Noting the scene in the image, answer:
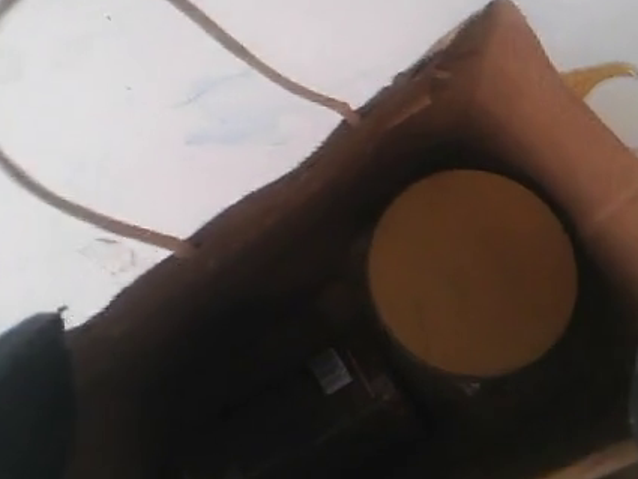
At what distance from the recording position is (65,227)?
0.530 m

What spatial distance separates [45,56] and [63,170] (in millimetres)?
97

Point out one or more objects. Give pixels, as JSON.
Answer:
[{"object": "yellow-lidded clear jar", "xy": [470, 274]}]

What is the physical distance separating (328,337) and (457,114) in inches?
7.30

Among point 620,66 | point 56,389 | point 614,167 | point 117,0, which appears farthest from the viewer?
point 117,0

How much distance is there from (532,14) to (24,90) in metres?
0.386

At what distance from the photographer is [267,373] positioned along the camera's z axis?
1.523 feet

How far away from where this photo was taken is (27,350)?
4.13 inches

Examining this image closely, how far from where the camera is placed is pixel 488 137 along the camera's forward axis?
1.124ft

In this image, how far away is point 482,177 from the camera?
14.19 inches

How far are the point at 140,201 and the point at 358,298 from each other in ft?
0.569

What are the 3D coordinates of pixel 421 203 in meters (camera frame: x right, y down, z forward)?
(0.050, -0.018, 0.361)

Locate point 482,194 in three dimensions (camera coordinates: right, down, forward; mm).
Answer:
(80, -22, 358)

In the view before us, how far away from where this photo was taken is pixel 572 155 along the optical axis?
28.9cm

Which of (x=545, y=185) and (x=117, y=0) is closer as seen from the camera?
(x=545, y=185)

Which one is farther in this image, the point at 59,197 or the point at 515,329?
the point at 59,197

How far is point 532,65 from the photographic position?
27.3 centimetres

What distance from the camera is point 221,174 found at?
52.8 cm
